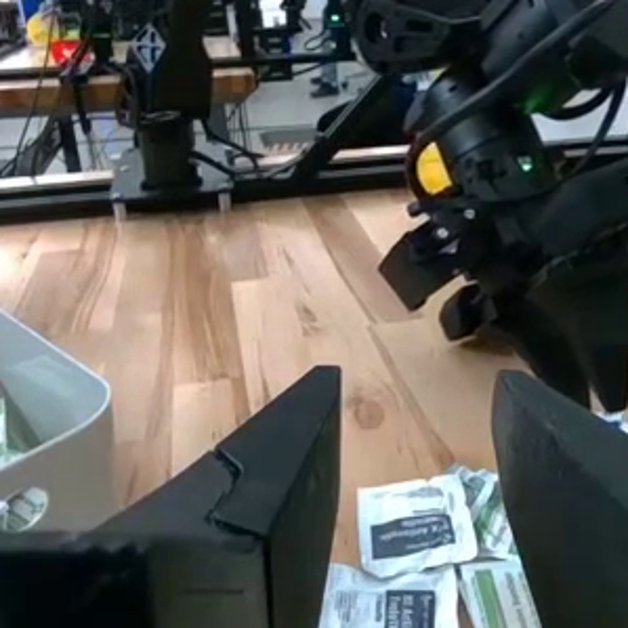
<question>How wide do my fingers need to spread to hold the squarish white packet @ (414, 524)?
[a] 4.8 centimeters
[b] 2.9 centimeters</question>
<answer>a</answer>
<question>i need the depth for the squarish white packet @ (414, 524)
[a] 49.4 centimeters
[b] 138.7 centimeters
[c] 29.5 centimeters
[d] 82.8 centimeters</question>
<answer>c</answer>
